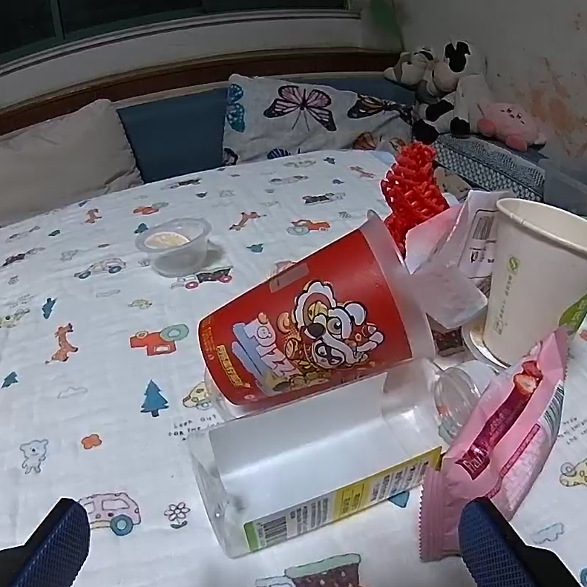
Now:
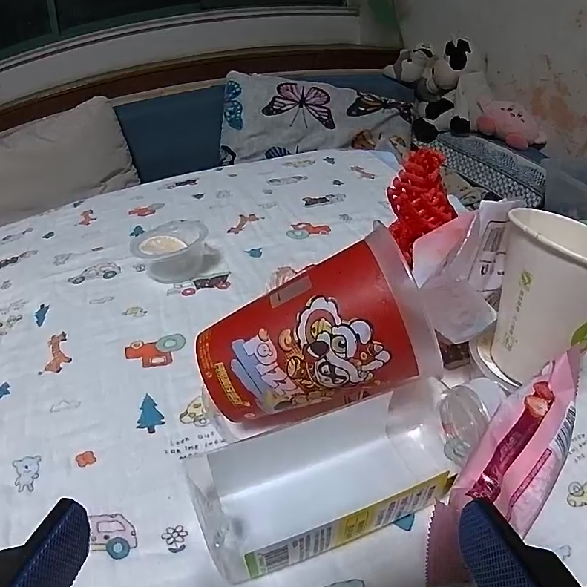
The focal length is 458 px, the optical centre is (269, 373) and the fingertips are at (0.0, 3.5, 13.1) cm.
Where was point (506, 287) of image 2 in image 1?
[496, 274]
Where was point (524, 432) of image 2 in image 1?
[513, 409]
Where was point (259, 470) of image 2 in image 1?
[259, 449]
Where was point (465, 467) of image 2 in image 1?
[455, 440]
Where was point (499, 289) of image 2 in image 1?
[489, 276]
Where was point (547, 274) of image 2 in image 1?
[534, 260]
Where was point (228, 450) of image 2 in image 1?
[229, 427]
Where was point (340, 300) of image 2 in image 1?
[336, 284]
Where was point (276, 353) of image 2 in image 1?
[275, 335]
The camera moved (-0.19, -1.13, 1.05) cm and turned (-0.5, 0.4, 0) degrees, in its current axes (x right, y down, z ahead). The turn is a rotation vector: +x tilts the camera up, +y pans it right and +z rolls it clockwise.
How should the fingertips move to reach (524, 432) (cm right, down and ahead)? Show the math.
In image 1: (513, 409)
Lens distortion: too large to triangulate
Depth ≈ 18.1 cm
Right of the camera ≈ 11.4 cm
Down from the camera ≈ 2.6 cm
Offset = (right, down, depth) − fingertips = (11.4, 2.6, 18.1) − (0.0, 3.5, 13.1) = (11.4, -0.9, 5.0) cm
Would closing now pinch that exact spot? no
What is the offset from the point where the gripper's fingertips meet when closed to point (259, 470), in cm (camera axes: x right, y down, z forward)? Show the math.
In image 1: (259, 449)
Lens distortion: small
Corrected for the turn = (259, 449) rotated by (0.5, -0.4, 0) degrees = (256, 445)
Shift in y = 445 − 470 = -25 px
Pixels from centre = 445 − 373 = 72 px
Depth = (focal length × move down − pixels from centre × move ahead) / shift = (458 × (-1.13) − 72 × 1.05) / (-25) = (-517.54 − 75.6) / (-25) = -593.14 / (-25) = 23.7 cm
Right of the camera = (x − centre x) × depth / focal length = (259 − 269) × 23.7 / 458 = -0.5 cm
Down from the camera = (y − centre y) × depth / focal length = (470 − 373) × 23.7 / 458 = 5.0 cm
Offset = (right, down, depth) − fingertips = (-0.5, 5.0, 23.7) − (0.0, 3.5, 13.1) = (-0.5, 1.5, 10.6) cm
Would closing now pinch that exact spot? no
